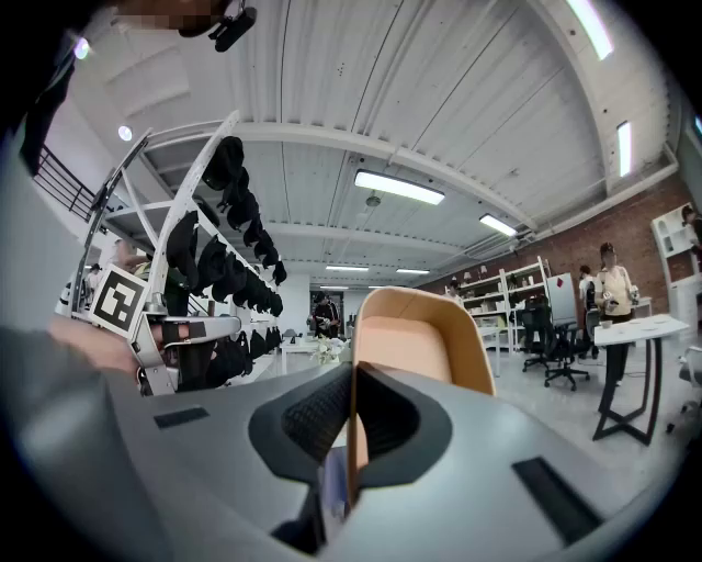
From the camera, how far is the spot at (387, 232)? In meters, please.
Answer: Approx. 3.446 m
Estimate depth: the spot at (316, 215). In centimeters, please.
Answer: Approx. 281.1 cm
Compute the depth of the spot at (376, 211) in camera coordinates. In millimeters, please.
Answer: Approx. 2747 mm
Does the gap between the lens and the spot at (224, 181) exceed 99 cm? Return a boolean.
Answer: False
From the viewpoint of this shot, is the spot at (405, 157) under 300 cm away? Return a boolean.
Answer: True
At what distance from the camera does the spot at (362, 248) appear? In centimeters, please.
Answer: Approx. 416.6 cm
